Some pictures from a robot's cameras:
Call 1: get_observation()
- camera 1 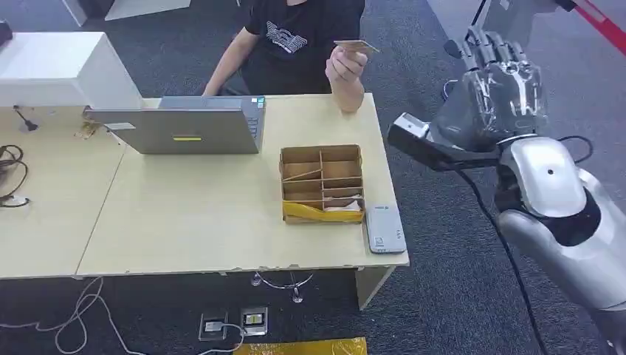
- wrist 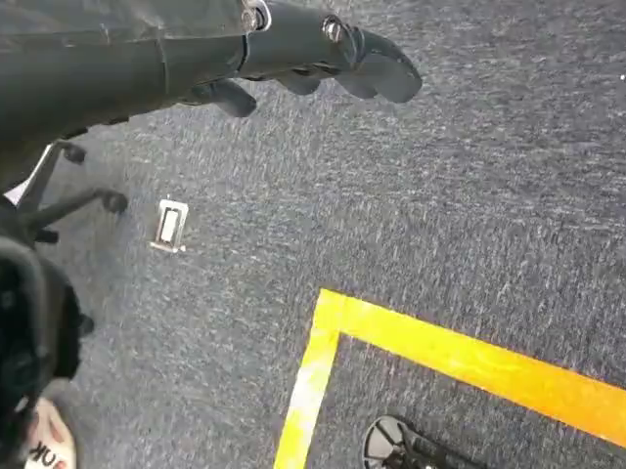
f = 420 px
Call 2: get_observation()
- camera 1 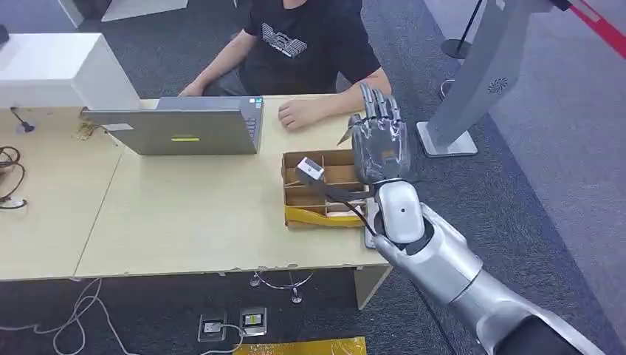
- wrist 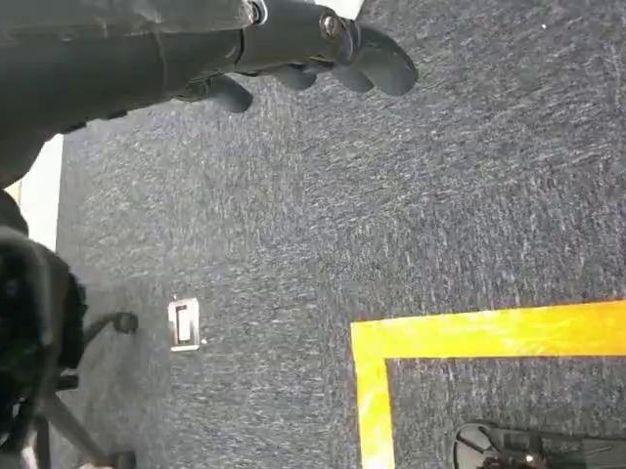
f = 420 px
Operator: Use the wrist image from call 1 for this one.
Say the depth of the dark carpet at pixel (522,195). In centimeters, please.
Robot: Approximately 52.9 cm
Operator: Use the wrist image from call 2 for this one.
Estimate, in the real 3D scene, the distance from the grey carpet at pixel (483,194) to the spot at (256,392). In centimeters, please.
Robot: Approximately 54.8 cm
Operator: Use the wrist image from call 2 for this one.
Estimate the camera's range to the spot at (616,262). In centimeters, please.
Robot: Approximately 45.9 cm
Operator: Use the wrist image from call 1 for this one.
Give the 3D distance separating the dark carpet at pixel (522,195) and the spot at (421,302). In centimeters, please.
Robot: Approximately 19.7 cm
